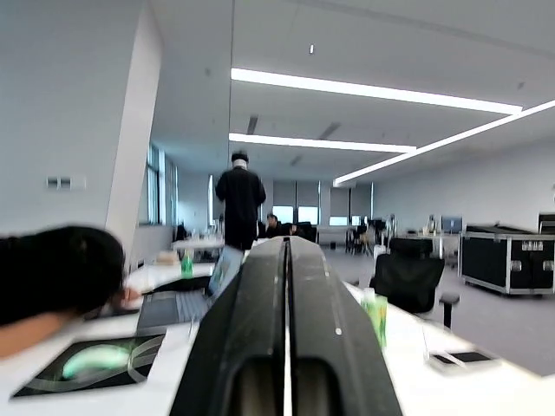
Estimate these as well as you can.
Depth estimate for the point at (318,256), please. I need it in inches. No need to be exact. 3 in
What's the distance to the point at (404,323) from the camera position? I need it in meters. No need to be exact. 0.83 m
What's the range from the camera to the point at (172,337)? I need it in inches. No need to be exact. 29 in
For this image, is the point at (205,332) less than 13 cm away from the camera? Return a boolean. True
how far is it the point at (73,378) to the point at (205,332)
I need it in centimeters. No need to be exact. 68 cm
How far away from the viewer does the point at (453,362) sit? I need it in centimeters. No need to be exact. 58 cm
